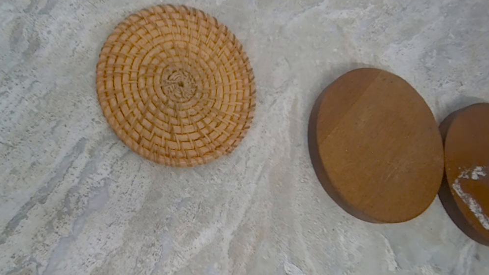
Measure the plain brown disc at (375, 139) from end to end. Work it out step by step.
True span: about 10.8 cm
Edges: (375, 69), (375, 222)
Span in the image = 222 - 69 = 153 px
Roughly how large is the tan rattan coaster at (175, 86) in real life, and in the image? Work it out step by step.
True span: about 10.5 cm
Edges: (142, 11), (209, 161)
Span in the image = sqrt((209 - 142)^2 + (161 - 11)^2) = 164 px
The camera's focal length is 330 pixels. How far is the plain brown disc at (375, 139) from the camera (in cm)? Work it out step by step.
Distance from the camera = focal length * true span / span in the image = 330 * 10.8 / 153 = 23.3 cm
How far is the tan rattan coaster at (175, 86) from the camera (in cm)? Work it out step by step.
Distance from the camera = focal length * true span / span in the image = 330 * 10.5 / 164 = 21.1 cm
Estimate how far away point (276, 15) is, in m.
0.256
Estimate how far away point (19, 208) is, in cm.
18.8
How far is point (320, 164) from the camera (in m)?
0.229
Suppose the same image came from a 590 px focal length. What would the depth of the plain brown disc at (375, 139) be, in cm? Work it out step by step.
Distance from the camera = focal length * true span / span in the image = 590 * 10.8 / 153 = 41.6 cm
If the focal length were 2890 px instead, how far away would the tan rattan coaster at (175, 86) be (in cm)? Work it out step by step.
Distance from the camera = focal length * true span / span in the image = 2890 * 10.5 / 164 = 185.0 cm
